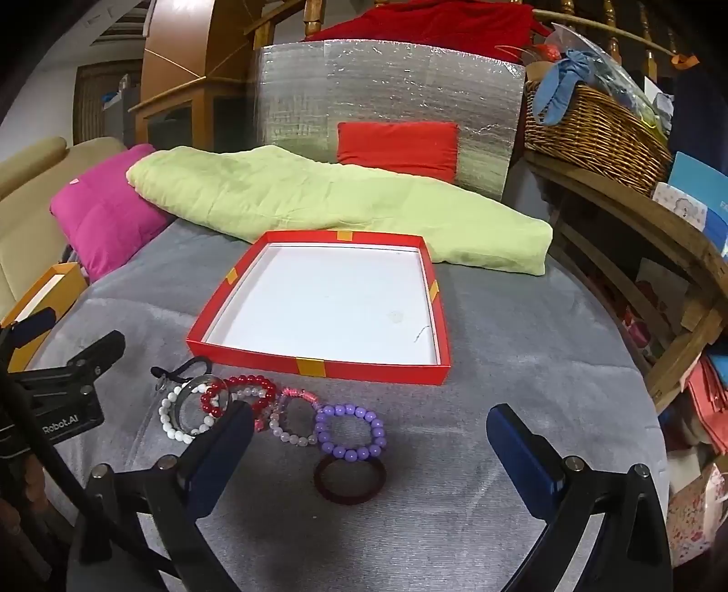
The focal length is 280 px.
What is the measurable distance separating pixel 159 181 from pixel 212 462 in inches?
23.27

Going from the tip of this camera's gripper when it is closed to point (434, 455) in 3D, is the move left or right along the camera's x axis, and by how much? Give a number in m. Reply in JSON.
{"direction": "right", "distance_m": 0.052}

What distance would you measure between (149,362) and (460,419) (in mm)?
334

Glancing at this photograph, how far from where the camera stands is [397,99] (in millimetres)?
734

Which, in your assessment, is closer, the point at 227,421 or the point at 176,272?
the point at 227,421

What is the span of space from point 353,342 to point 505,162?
89.7 centimetres

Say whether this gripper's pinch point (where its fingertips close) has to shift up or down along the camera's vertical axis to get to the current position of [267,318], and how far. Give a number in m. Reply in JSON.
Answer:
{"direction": "up", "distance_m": 0.039}

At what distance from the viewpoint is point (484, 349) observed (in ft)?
0.999

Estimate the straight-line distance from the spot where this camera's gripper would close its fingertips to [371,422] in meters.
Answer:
0.101

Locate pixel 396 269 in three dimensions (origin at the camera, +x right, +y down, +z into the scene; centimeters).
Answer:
(4.0, -7.5, 40.1)

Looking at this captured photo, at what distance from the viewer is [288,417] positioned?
0.724ft

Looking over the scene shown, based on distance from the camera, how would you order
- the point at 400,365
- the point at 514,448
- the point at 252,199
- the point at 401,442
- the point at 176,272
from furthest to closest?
the point at 252,199
the point at 176,272
the point at 400,365
the point at 401,442
the point at 514,448

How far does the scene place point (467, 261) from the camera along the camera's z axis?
0.445 metres

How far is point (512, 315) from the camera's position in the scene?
36.0 cm

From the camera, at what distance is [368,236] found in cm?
43.4

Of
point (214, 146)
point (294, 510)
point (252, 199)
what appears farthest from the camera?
point (214, 146)

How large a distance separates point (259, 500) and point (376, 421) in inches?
4.43

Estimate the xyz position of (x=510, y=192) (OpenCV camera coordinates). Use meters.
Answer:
(0.535, -0.483, 0.877)

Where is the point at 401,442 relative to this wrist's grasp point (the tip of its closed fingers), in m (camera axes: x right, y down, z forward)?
(0.026, 0.062, 0.082)

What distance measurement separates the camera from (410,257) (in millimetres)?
430

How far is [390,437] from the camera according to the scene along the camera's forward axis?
214mm

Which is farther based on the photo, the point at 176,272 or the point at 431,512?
the point at 176,272

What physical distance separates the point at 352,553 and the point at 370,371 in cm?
15.5

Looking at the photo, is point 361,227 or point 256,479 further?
point 361,227

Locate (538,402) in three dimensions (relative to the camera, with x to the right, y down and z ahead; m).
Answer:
(0.181, 0.086, 0.248)

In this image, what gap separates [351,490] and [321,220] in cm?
40.1

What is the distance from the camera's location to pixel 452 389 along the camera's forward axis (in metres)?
0.257
